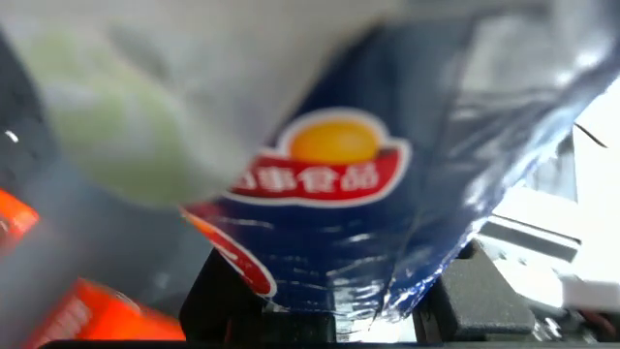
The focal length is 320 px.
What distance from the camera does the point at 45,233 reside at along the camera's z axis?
26.5cm

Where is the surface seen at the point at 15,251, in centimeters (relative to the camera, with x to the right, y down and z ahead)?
(-24.0, 5.9, 25.5)

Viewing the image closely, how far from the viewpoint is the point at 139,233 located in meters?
0.266

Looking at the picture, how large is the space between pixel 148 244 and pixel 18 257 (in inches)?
4.04

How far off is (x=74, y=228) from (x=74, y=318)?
16.6 cm

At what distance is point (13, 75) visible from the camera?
0.258m

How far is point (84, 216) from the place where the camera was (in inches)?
10.77

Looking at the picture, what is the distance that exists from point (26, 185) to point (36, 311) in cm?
12.2

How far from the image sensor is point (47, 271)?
0.809 feet

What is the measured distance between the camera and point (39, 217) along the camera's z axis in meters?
0.272

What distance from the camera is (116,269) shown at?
0.816ft

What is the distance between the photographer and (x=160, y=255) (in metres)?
0.257

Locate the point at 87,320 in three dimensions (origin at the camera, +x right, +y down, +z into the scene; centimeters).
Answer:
(-9.6, 6.1, 13.5)

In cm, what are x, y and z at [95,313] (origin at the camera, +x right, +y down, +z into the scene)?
(-9.4, 5.9, 13.7)

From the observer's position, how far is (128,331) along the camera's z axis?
0.137 metres
